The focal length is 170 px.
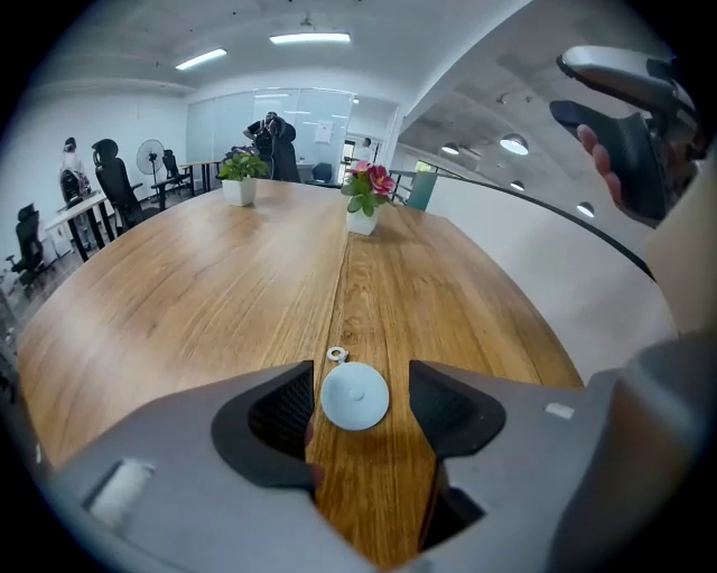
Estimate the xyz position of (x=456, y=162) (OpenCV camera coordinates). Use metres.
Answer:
(3.151, -3.934, 4.501)

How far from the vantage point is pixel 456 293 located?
0.871 feet

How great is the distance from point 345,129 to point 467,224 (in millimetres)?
3521

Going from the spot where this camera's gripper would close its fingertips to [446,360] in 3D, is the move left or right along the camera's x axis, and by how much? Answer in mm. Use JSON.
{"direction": "right", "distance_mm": 83}

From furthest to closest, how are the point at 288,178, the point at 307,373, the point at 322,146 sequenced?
the point at 322,146 > the point at 288,178 > the point at 307,373

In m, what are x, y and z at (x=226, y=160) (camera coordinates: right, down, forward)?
(-0.338, -0.302, 0.300)

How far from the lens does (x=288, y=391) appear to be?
0.214 feet

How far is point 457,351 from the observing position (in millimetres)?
171

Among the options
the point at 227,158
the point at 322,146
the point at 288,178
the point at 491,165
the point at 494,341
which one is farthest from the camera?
the point at 491,165

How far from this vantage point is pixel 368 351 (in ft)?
0.501

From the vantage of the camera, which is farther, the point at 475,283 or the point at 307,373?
the point at 475,283

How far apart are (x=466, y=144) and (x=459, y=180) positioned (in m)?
6.012

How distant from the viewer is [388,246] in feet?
1.132

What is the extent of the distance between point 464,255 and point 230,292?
1.676 ft

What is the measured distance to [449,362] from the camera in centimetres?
15.9

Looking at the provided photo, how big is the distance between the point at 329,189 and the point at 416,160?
5.919 metres

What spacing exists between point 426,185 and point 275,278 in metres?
1.375

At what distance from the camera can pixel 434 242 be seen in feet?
1.434

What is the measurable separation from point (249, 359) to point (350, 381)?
0.086 meters

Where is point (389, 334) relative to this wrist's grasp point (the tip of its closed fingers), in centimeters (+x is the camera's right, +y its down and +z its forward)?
(2.1, 0.4, 6.4)

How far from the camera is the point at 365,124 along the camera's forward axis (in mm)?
3390

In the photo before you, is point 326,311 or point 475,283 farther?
point 475,283

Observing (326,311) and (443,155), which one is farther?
(443,155)

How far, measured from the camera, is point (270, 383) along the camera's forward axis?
61 millimetres

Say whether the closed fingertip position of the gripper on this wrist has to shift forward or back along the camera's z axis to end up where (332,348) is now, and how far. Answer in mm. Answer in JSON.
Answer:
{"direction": "forward", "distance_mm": 34}

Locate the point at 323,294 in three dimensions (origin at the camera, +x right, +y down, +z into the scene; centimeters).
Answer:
(-4.6, 1.7, 19.8)

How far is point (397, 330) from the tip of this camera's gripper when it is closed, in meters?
0.077
